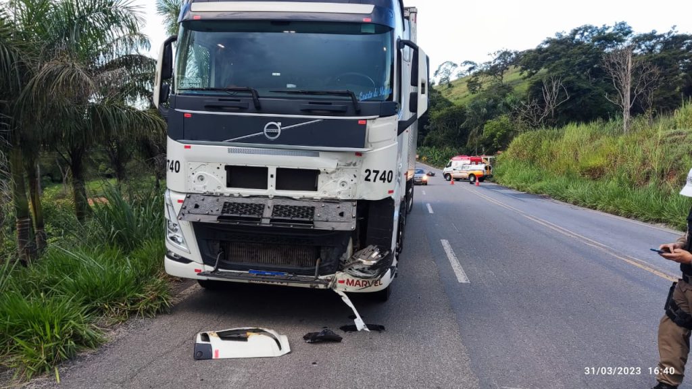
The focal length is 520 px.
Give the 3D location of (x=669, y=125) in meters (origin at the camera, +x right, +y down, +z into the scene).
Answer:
(12.89, -2.73, 20.81)

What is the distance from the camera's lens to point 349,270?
5.14 metres

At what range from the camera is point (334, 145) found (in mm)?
5086

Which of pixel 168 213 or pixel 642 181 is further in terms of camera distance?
pixel 642 181

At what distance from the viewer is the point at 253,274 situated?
5180 millimetres

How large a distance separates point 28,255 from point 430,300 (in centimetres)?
581

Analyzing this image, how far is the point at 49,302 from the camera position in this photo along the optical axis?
4617 millimetres

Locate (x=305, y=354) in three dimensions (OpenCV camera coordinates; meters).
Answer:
(-0.35, 1.39, 4.51)

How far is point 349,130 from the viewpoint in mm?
5078

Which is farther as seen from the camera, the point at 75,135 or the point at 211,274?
the point at 75,135

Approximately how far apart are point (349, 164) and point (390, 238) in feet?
2.80

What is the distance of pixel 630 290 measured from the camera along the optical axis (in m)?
7.08

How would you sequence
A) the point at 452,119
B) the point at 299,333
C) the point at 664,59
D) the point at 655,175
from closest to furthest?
the point at 299,333 → the point at 655,175 → the point at 664,59 → the point at 452,119

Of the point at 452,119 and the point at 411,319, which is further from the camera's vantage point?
the point at 452,119

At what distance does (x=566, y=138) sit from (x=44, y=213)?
83.3 ft

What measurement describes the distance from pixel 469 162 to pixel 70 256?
128 ft

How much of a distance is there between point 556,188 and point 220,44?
23.5 meters

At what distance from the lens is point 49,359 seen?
162 inches

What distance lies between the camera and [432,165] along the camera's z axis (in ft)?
250

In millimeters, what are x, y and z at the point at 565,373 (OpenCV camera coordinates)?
(1805, 1467, 4285)

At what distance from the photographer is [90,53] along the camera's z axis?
9.50m

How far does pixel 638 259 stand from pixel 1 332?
31.4ft

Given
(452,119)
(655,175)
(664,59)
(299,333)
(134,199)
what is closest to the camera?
(299,333)
